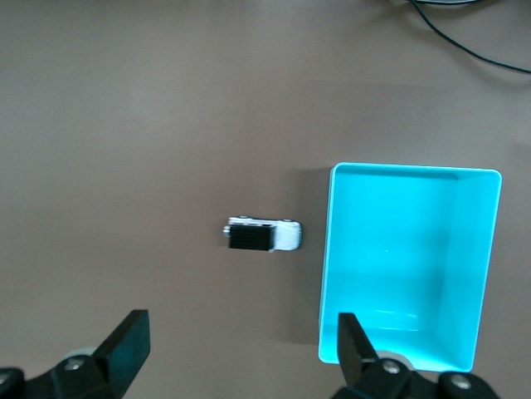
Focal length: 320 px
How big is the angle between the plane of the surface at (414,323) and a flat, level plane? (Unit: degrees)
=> 1°
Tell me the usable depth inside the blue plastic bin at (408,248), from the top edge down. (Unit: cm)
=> 9 cm
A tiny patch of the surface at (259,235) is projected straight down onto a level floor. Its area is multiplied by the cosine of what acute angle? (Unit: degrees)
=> 7°
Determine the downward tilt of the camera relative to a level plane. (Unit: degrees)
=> 81°
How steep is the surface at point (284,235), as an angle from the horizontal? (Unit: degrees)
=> 19°
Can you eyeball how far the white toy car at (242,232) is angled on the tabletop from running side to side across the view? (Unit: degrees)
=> 2°
